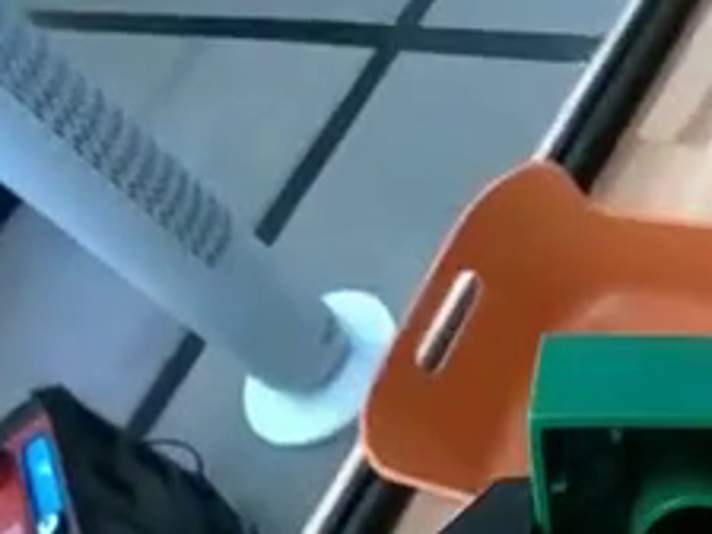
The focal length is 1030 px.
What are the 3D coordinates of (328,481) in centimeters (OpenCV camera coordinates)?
(-3.8, 33.5, 163.5)

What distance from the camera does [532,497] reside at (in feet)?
0.313

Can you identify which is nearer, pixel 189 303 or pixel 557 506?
pixel 557 506

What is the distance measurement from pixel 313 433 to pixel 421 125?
0.765 m

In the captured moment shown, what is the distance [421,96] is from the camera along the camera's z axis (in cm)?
222.3

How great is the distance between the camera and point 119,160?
4.677 ft

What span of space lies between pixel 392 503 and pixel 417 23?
2058 millimetres

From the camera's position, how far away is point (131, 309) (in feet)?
7.249

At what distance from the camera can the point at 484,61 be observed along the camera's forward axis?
7.132 ft

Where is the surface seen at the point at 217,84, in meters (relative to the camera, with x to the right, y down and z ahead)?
(-0.316, -0.439, 2.699)

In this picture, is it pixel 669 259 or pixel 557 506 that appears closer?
pixel 557 506

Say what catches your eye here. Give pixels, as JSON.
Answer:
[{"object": "green block", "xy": [694, 513]}, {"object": "small orange bin", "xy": [656, 316]}]

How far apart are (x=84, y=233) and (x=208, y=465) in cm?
52.8

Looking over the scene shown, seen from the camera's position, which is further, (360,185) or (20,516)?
(360,185)

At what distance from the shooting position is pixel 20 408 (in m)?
1.469

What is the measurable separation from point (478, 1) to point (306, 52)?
0.458 m

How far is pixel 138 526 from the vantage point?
54.68 inches

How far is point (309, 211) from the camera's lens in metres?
2.183
